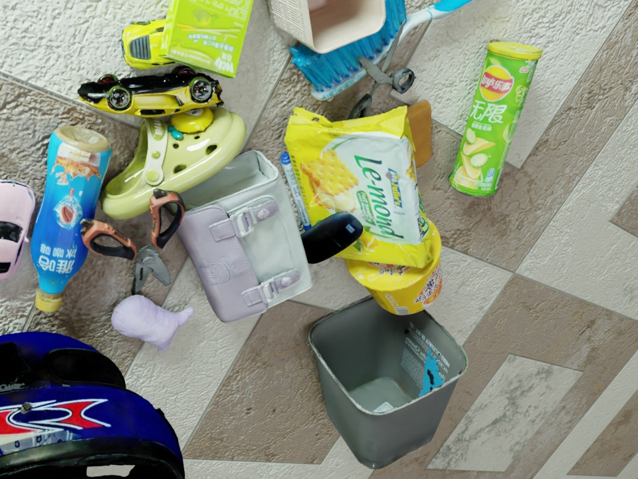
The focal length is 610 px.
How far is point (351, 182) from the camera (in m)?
0.763
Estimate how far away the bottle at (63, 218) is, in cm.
68.7
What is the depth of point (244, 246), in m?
0.741
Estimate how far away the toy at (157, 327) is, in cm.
82.1
